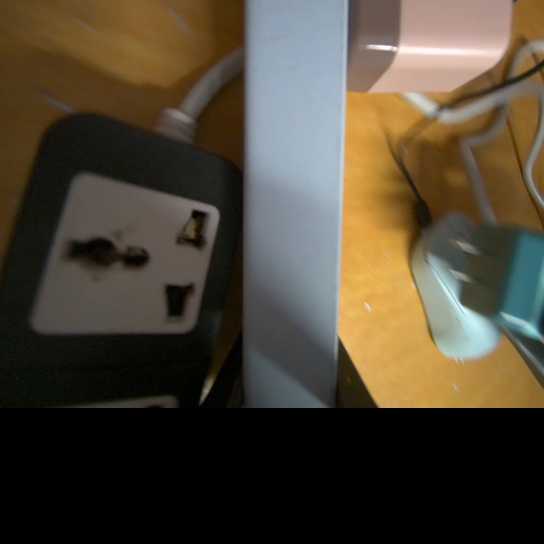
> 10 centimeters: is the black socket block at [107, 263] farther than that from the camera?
No.
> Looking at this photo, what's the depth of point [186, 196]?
6.5 centimeters.
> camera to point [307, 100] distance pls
6.0 centimeters.
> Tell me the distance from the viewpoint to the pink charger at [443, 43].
6.9 centimeters.
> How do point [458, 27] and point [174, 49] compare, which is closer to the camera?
Point [458, 27].
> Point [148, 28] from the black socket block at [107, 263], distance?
7.9 centimeters.
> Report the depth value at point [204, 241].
6.7 centimeters.
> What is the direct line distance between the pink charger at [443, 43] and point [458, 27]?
0.5 centimeters.
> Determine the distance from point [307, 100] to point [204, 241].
4.6 centimeters.
